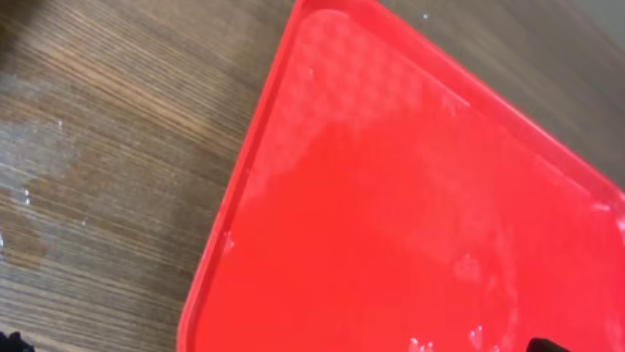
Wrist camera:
From the camera's point of view, which is nearer: the surface at (624, 340) or the surface at (52, 185)? Tell me briefly.
That's the surface at (52, 185).
Please report the distance between the lens and the surface at (421, 69). Tell me briefly.
The surface at (421, 69) sits about 0.385m away.
quick q: the surface at (345, 157) farther from cam than the surface at (592, 60)? (yes/no)
no
